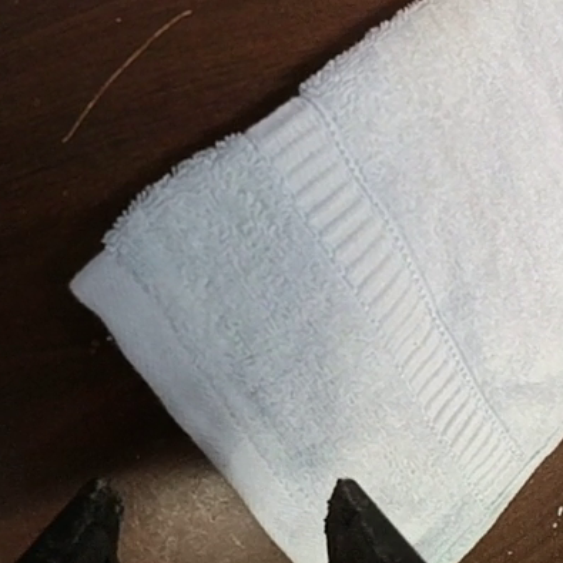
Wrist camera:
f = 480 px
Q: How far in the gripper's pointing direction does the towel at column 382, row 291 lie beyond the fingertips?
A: 0.053 m along the approach axis.
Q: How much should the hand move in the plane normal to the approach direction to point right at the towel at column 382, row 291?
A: Aligning the claw with the towel at column 382, row 291 in the tool frame takes 0.046 m to the right and 0.024 m up.
